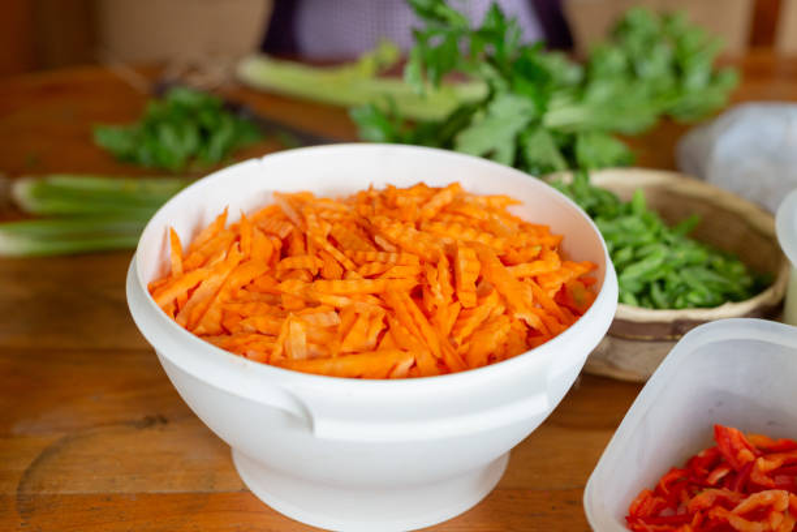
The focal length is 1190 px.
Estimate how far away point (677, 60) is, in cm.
122.3
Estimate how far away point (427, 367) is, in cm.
60.0
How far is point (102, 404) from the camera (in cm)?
75.4
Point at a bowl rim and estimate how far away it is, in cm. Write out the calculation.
Location: (358, 382)
Edge pixels: (128, 300), (616, 288)
Apparent size = √((616 − 128)² + (300 − 288)²) = 488 px
Physical size ≈ 23.5 cm
Depth = focal length × physical size ÷ apparent size = 1190 × 23.5 ÷ 488 = 57.3 cm
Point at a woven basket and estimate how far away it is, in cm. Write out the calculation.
Location: (718, 231)
Edge pixels: (624, 380), (731, 194)
Apparent size = √((731 − 624)² + (380 − 194)²) = 215 px
Physical size ≈ 14.7 cm
Depth = focal length × physical size ÷ apparent size = 1190 × 14.7 ÷ 215 = 81.4 cm
